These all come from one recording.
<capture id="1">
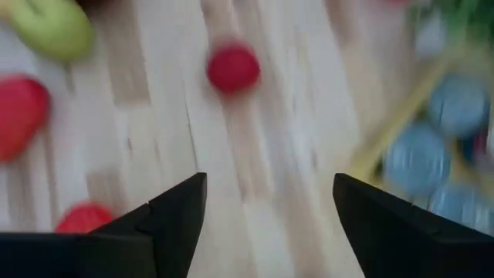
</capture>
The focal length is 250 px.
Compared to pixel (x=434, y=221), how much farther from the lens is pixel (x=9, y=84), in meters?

Looks like 0.203 m.

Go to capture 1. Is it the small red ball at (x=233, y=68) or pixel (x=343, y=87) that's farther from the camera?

My answer is pixel (x=343, y=87).

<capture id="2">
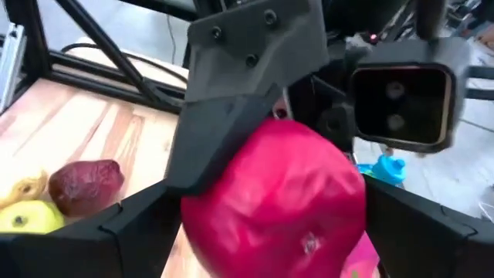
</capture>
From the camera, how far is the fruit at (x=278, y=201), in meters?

Its depth is about 0.072 m.

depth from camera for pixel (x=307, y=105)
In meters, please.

0.136 m.

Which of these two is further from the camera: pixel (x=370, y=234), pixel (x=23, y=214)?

Looks like pixel (x=23, y=214).

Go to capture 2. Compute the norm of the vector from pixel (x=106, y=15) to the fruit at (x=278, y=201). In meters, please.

Looks like 2.712 m.

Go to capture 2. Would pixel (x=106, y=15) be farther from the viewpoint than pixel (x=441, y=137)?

yes

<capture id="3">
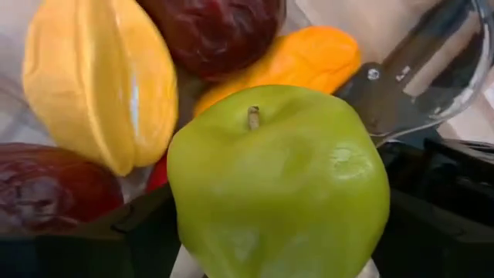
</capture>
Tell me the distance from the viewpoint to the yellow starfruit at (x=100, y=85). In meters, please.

Roughly 0.110 m from the viewpoint.

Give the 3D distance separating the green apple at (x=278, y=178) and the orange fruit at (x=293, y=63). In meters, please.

I'd say 0.096 m.

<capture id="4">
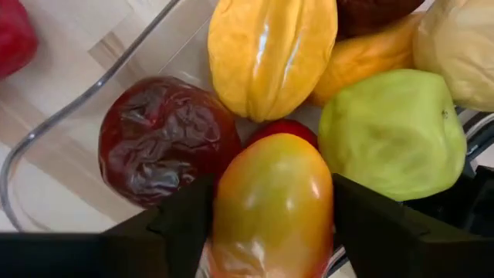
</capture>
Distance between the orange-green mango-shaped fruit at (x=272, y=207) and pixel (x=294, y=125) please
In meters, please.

The distance is about 0.087 m.

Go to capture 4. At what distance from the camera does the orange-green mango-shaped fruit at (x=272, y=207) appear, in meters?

0.083 m.

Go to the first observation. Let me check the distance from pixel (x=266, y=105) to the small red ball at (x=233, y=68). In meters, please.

0.069 m

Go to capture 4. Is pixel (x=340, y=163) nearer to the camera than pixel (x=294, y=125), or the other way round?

Pixel (x=340, y=163), by the look of it.

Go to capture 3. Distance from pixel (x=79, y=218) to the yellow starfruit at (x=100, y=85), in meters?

approx 0.059 m

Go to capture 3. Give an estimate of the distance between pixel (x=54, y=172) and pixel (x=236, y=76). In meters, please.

That's roughly 0.096 m.

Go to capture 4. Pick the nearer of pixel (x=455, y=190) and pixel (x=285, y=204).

Looks like pixel (x=285, y=204).

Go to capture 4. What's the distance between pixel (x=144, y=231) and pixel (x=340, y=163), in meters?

About 0.102 m, straight-line.

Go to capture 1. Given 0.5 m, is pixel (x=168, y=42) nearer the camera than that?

yes

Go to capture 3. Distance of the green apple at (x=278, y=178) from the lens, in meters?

Estimated at 0.063 m.

